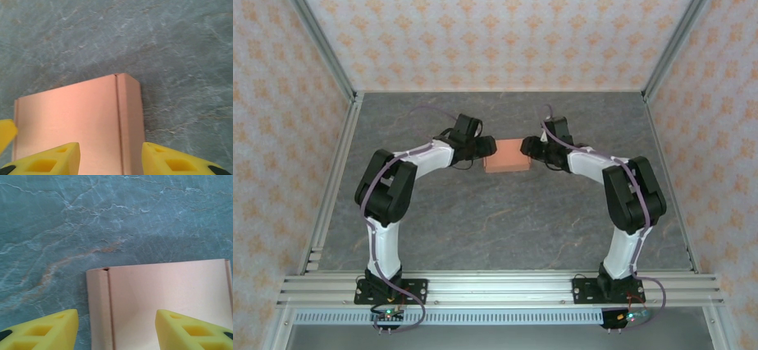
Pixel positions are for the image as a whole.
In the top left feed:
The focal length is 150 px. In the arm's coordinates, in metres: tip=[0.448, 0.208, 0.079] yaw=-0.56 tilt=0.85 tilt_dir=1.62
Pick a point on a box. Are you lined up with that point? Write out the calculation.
Box: at (73, 120)
Going straight down, the gripper lands at: (125, 145)
Offset right in the picture: about -0.050 m
Offset up in the picture: about 0.018 m
Picture right, in the arm's axes = (cos(yaw), sin(yaw)) = (cos(-0.56), sin(-0.56)) = (0.847, -0.531)
Picture up, in the arm's axes = (-sin(yaw), cos(yaw)) = (0.531, 0.847)
Move = offset right * picture right + offset up * picture up = -0.050 * (0.847, -0.531) + 0.018 * (0.531, 0.847) = (-0.033, 0.042) m
Goal = tip + move = (0.448, 0.208) + (-0.033, 0.042) = (0.415, 0.250) m
Length of the move = sqrt((-0.033)^2 + 0.042^2) = 0.053 m
Lined up (within 0.02 m)? 0.053 >= 0.02, so no
